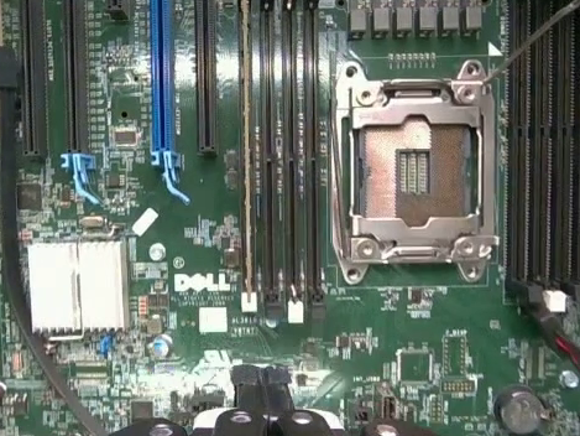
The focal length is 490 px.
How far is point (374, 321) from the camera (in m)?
0.233
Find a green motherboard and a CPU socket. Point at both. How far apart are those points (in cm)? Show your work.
Green motherboard: pixel (207, 166), depth ≈ 23.1 cm
CPU socket: pixel (413, 141), depth ≈ 22.5 cm
Gap across the image ≈ 9.7 cm
Depth gap = 23.1 − 22.5 = 0.6 cm
Total distance = √(gap across the image² + depth gap²) = √(9.7² + 0.6²) = 9.7 cm
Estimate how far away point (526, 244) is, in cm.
22.7
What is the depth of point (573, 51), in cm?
22.3
